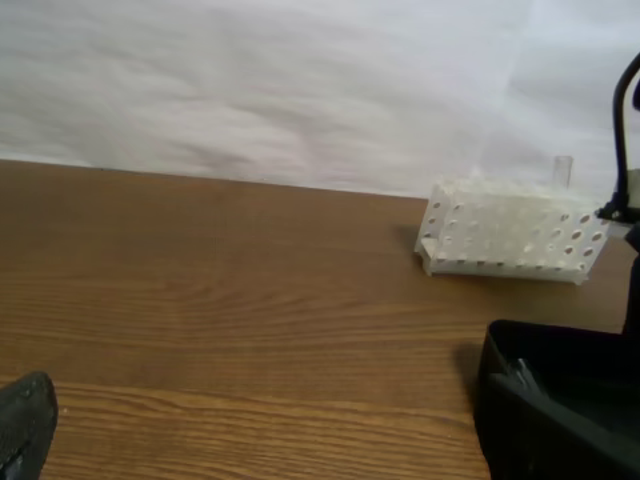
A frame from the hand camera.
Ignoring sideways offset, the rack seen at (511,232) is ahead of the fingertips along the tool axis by 14 inches.
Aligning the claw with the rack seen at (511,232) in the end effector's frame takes 9 inches right and 5 inches down.
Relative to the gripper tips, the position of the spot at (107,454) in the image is lower.
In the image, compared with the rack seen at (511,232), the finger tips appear lower.
